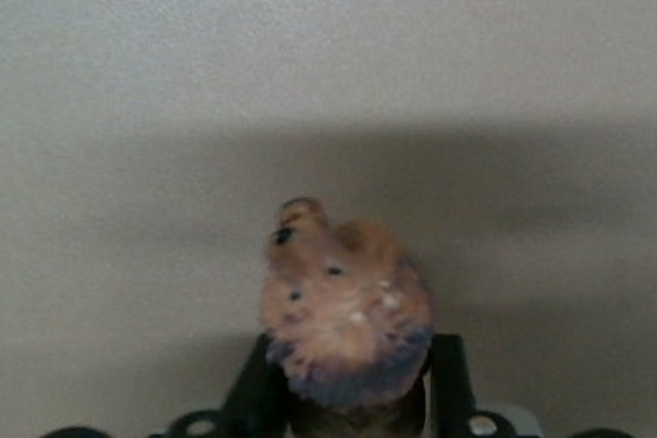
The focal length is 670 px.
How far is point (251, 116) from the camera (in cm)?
18.0
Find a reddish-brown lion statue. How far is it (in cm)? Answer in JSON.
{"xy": [346, 324], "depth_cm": 11.9}
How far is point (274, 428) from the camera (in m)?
0.141
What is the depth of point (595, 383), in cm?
19.4
